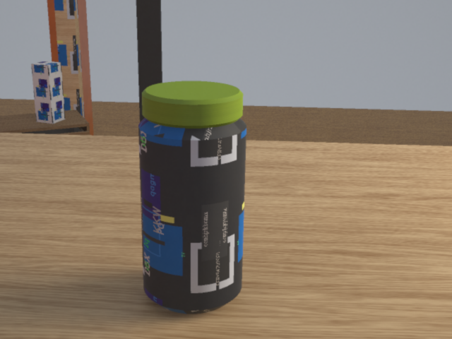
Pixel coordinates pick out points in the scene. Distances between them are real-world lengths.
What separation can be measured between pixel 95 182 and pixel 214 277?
246 mm

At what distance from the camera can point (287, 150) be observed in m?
0.653

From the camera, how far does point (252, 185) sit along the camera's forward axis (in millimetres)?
548

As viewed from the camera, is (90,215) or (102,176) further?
(102,176)

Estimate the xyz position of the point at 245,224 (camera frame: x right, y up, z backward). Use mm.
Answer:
(15, -43, -466)

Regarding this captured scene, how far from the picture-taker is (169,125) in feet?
1.012

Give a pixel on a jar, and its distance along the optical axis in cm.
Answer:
[192,194], 31.5 cm

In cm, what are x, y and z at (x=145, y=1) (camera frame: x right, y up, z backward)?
(-35.7, 74.1, -263.4)

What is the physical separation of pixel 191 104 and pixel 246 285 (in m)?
0.134

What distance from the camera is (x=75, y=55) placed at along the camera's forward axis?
237.2cm

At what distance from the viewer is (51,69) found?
6.264 feet

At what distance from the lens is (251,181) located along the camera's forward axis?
55.8 cm

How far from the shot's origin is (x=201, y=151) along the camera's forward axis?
30.8 centimetres

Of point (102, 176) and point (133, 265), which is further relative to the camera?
point (102, 176)

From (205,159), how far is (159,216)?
0.043 m

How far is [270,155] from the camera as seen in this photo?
2.084ft

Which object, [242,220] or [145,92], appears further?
[242,220]

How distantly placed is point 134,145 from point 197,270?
13.71 inches
